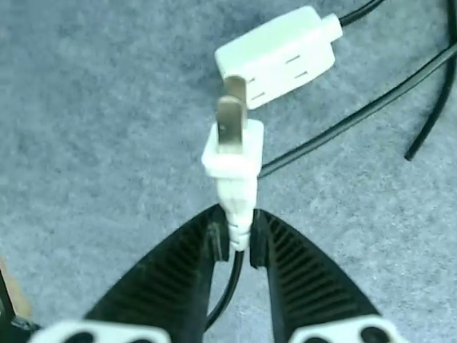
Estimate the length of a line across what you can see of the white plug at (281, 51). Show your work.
Real size ≈ 3.1 cm
Edge pixels: (267, 23), (299, 86)
Apparent size = √((299 - 267)² + (86 - 23)²) = 71 px
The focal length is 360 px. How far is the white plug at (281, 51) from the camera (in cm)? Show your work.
Depth = focal length × real size / apparent size = 360 × 3.1 / 71 = 15.7 cm
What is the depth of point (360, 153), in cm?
19.9
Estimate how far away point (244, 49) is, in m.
0.15
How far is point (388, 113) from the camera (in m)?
0.19
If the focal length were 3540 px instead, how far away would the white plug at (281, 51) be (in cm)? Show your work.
Depth = focal length × real size / apparent size = 3540 × 3.1 / 71 = 154.6 cm
